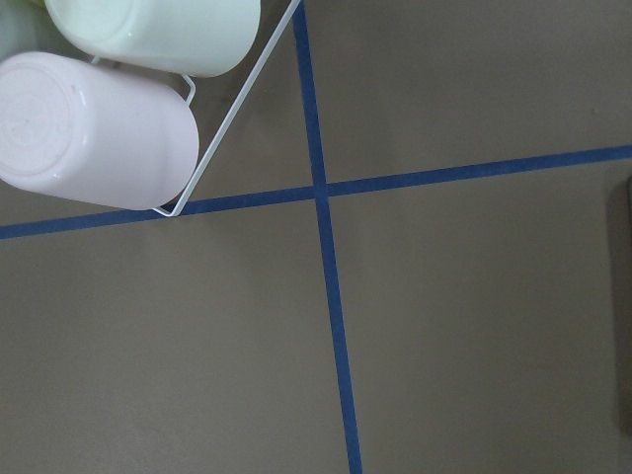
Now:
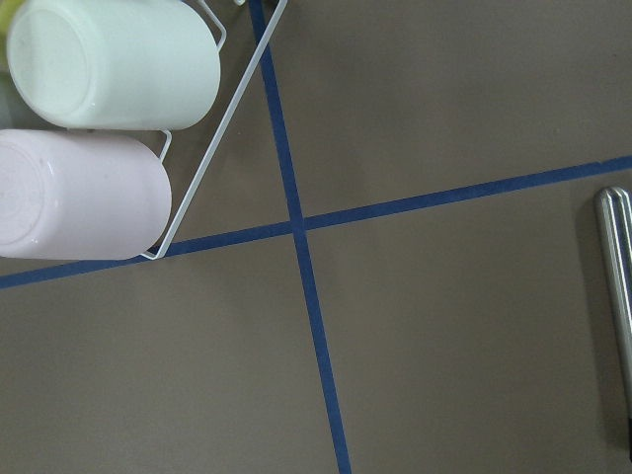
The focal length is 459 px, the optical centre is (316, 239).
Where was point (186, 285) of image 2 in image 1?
[200, 246]
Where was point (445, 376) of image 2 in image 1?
[461, 355]
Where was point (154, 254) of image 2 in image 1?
[169, 211]
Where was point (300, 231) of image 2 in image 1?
[323, 197]
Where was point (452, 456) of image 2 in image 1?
[462, 436]
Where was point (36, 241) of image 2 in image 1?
[58, 176]
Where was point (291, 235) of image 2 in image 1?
[313, 201]
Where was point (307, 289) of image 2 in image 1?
[326, 258]
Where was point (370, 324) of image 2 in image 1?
[389, 297]
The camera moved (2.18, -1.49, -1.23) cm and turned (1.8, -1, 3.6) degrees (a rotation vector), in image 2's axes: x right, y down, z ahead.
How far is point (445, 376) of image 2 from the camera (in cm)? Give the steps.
Same point in image 1: (461, 355)
Lens distortion: small
Without the rotation = (461, 355) rotated by (-1.8, 1, -3.6) degrees = (479, 361)
Shift in x = 479 - 445 = 34 px
Pixels from centre = 479 - 316 = 163 px
Depth = (focal length * move right - pixels from centre * move ahead) / shift = (459 * 2.18 - 163 * (-1.23)) / 34 = (1000.62 - (-200.49)) / 34 = 1201.11 / 34 = 35.3 cm
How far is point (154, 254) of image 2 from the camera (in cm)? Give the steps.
Same point in image 1: (169, 211)
Lens distortion: small
Without the rotation = (169, 211) rotated by (-1.8, 1, -3.6) degrees = (177, 235)
Shift in x = 177 - 154 = 23 px
Pixels from centre = 177 - 316 = -139 px
Depth = (focal length * move right - pixels from centre * move ahead) / shift = (459 * 2.18 - (-139) * (-1.23)) / 23 = (1000.62 - 170.97) / 23 = 829.65 / 23 = 36.1 cm
